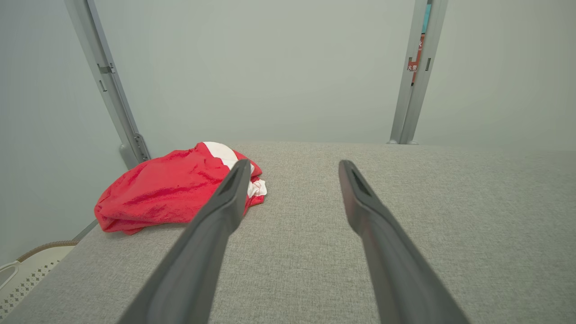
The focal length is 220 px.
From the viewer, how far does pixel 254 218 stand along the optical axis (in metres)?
0.271

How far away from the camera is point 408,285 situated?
5.5 cm

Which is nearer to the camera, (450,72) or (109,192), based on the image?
(109,192)

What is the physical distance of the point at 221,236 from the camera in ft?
0.236

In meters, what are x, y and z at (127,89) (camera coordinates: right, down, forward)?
(-0.588, -0.244, 0.781)

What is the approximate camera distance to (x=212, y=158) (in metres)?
0.349

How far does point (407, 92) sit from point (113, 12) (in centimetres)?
95.2

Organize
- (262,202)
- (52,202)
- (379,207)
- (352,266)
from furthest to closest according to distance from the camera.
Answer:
(52,202) → (262,202) → (352,266) → (379,207)

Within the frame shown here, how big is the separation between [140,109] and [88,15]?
32.0 centimetres

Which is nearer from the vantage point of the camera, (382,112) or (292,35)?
(292,35)

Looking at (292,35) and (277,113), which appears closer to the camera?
(292,35)

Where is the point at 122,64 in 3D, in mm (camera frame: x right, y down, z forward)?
(-578, -319, 736)

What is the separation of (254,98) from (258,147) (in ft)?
1.098

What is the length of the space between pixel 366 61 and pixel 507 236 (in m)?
0.548

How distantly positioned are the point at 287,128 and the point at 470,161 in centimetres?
52.5

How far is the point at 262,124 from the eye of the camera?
30.69 inches

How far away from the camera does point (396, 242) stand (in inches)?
2.60

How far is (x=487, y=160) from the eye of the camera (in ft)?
1.227

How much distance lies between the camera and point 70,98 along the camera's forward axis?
57.6 centimetres

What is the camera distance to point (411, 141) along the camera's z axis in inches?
29.05

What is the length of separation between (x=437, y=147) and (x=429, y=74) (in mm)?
323

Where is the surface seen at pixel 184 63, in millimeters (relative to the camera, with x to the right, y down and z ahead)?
(-341, -303, 710)

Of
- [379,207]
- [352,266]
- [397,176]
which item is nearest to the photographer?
[379,207]
